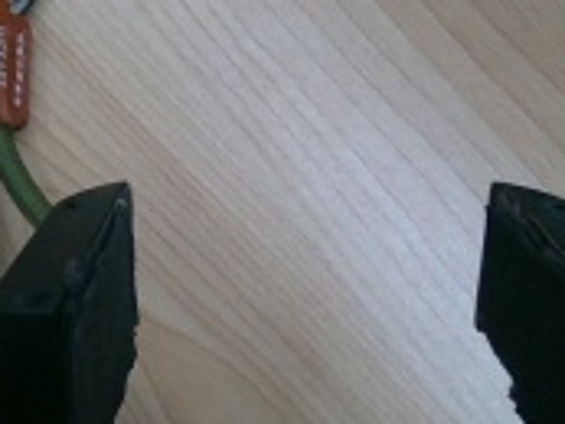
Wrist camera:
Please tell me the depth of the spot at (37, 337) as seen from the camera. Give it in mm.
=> ~69 millimeters
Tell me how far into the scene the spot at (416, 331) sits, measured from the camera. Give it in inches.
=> ~8 inches
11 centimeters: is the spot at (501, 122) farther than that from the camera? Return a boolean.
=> True
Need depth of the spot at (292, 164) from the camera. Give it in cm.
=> ~20 centimeters
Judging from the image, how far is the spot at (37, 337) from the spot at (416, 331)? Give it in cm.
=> ~14 centimeters
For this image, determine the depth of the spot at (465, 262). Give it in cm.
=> ~20 centimeters
